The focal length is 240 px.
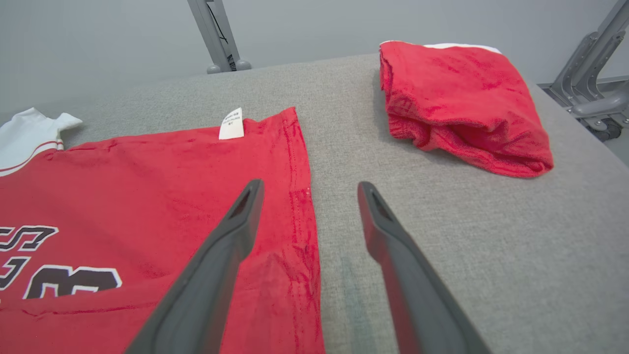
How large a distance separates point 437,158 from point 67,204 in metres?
0.324

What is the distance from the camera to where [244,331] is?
0.136m

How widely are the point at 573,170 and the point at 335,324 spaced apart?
0.774 ft

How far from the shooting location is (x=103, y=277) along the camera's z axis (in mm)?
164

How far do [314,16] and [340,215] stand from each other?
54.8 centimetres

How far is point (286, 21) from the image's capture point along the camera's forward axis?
56.3cm

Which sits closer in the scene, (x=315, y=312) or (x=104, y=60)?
(x=315, y=312)

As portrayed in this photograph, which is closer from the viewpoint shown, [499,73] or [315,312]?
[315,312]

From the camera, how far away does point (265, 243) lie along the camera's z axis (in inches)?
6.50

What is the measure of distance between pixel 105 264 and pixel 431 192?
25.0 centimetres

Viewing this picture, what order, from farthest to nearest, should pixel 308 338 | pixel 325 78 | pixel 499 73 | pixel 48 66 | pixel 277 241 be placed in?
pixel 48 66 → pixel 325 78 → pixel 499 73 → pixel 277 241 → pixel 308 338

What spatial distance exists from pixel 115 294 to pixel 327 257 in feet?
0.453

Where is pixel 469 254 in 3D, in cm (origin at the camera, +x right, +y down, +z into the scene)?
(10.5, 5.4, 15.8)

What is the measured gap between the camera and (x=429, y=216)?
17.7cm

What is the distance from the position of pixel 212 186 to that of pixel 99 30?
2.039ft

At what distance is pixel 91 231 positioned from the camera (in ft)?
0.610

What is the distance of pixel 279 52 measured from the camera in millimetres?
619

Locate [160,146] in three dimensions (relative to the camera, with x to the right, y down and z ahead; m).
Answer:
(-0.149, -0.027, 0.236)

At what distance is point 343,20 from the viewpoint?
568 mm

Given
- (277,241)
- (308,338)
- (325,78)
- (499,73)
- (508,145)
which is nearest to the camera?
(308,338)

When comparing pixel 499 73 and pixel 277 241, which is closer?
pixel 277 241

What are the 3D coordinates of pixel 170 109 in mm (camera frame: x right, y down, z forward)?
(-175, -80, 296)

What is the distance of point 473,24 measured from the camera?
1.916 feet
